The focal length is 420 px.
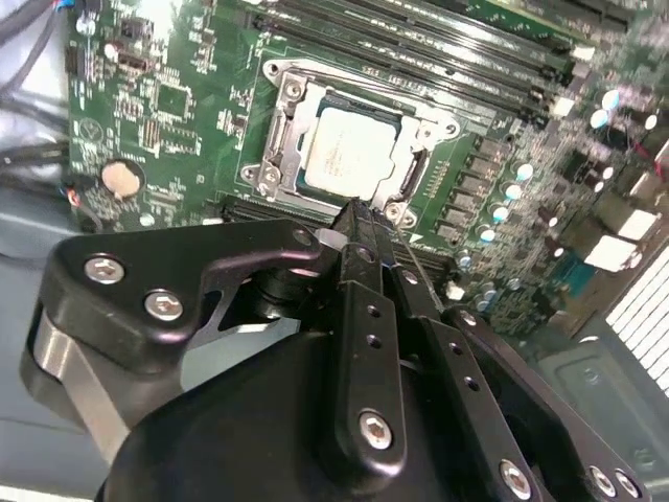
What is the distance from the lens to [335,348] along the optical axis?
80mm

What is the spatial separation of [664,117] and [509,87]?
0.082 metres

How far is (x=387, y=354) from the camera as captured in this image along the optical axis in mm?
80

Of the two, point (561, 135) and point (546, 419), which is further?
point (561, 135)

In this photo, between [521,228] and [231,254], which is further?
[521,228]

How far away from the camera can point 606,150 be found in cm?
21.6

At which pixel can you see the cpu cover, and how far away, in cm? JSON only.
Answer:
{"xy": [280, 141], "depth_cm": 21.2}

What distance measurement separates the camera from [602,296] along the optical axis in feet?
0.769

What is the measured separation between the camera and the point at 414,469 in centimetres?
6.7

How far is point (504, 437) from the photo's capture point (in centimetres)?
7.2

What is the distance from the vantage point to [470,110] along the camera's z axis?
0.208m

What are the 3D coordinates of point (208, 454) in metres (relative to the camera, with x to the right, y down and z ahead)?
(-0.017, 0.027, 0.055)

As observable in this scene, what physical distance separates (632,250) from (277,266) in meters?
0.207

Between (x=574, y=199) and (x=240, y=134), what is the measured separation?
0.616 feet

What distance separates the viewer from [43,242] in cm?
22.8

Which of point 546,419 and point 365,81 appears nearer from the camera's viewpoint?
point 546,419

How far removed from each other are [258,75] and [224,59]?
0.058 feet

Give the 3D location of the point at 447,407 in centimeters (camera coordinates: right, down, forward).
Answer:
(2.2, 3.0, 7.7)
